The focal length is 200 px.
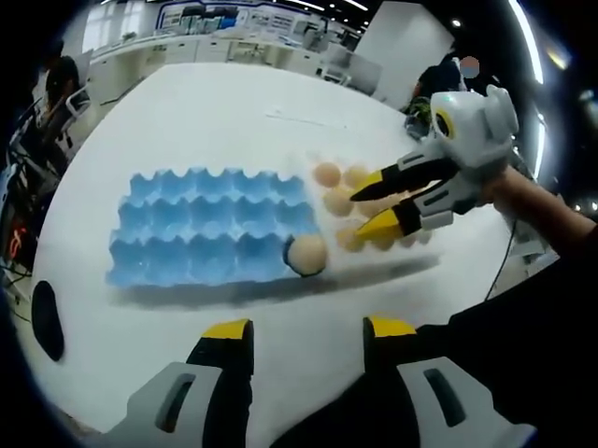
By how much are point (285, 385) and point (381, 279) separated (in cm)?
19.1

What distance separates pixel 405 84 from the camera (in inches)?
80.30

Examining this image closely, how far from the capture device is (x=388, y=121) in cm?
77.6

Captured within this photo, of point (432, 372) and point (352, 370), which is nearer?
point (432, 372)

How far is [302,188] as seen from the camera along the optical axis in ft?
0.871

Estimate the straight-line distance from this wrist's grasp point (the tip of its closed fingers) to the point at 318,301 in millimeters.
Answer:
101

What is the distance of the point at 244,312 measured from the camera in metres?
0.182

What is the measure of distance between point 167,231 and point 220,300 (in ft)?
0.293

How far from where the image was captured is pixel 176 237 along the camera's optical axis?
0.526ft

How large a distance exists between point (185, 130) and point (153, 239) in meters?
0.262

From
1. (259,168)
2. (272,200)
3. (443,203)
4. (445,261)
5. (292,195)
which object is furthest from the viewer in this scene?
(445,261)

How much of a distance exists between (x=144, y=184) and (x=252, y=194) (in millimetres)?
149

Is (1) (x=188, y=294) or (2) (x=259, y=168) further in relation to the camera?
(2) (x=259, y=168)

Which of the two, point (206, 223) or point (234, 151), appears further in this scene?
point (234, 151)

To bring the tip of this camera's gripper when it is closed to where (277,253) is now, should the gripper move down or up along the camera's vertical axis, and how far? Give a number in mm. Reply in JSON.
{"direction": "up", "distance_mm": 24}

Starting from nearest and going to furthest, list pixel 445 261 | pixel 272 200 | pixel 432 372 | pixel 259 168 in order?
pixel 432 372
pixel 272 200
pixel 259 168
pixel 445 261

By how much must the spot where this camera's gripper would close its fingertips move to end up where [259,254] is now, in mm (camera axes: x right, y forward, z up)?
(-44, 72, 23)

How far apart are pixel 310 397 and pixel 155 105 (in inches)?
25.01

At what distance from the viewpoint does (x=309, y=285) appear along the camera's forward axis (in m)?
0.225

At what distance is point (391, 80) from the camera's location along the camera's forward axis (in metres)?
2.022

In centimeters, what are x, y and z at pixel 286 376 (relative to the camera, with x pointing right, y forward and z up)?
(-1.9, 15.8, -15.0)

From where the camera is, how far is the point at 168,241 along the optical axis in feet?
0.521

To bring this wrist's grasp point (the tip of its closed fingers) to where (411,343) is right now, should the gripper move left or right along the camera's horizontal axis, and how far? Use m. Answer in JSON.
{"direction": "right", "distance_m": 0.053}

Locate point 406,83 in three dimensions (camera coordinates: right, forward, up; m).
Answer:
(1.474, 2.027, 2.088)

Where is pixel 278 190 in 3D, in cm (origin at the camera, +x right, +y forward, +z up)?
(-3.5, 26.0, 4.9)

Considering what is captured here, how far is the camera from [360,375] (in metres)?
0.177

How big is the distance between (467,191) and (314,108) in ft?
1.774
